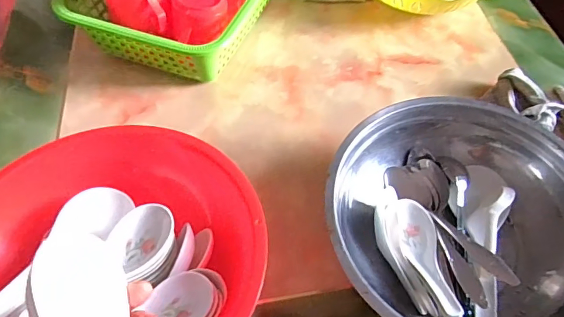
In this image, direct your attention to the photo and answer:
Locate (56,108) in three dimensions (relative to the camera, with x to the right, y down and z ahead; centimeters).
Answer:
(-26.9, -6.0, 54.2)

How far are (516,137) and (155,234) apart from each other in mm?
371

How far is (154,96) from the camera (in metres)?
0.548

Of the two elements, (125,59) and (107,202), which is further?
(125,59)

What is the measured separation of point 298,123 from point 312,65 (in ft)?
0.342

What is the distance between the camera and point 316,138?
19.75 inches

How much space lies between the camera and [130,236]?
381 millimetres

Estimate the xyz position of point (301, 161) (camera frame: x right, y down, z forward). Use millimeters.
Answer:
(22, 4, 485)

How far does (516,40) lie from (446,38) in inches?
4.38

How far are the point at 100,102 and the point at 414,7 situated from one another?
433mm

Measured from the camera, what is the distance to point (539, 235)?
0.399 meters

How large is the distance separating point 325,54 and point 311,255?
290 mm

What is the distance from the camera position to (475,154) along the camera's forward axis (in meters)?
0.400

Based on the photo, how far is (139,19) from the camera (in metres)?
0.525

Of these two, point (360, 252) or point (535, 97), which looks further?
point (535, 97)

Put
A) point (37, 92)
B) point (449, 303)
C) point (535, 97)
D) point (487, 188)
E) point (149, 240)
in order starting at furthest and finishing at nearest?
1. point (37, 92)
2. point (535, 97)
3. point (487, 188)
4. point (149, 240)
5. point (449, 303)

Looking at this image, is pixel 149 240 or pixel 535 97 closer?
pixel 149 240

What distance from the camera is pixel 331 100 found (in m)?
0.537

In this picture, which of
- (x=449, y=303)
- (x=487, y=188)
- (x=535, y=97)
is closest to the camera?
(x=449, y=303)

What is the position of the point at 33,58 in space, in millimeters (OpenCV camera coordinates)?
(-318, -129, 585)

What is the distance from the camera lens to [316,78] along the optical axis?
0.565 m

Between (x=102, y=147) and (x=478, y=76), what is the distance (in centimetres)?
46.4

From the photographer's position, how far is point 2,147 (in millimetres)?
502
